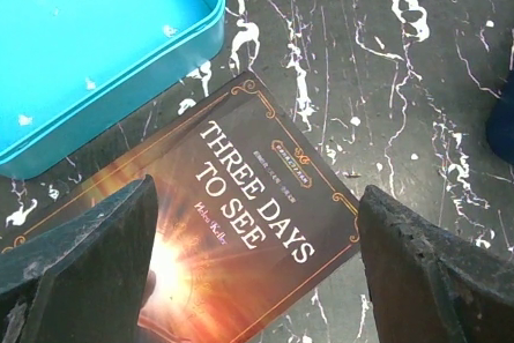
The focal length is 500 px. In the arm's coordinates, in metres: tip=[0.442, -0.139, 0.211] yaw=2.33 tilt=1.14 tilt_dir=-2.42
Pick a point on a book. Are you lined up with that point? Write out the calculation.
Book: pixel (258, 232)
Spot straight below the gripper: (232, 234)
Error right in the image: about 0.016 m
Error up in the image: about 0.000 m
Image right, in the arm's axes = (cos(yaw), sin(yaw)) = (cos(2.33), sin(2.33)) = (-0.688, 0.725)
Image up, in the arm's axes = (-sin(yaw), cos(yaw)) = (-0.725, -0.688)
Move = error right * image right + error up * image up = 0.016 * (-0.688, 0.725) + 0.000 * (-0.725, -0.688) = (-0.011, 0.012) m
Goal = tip + move = (0.442, -0.139) + (-0.011, 0.012) = (0.431, -0.127) m
Distance to move = sqrt((-0.011)^2 + 0.012^2) = 0.016 m
Lined up (within 0.02 m)? 0.016 < 0.02, so yes
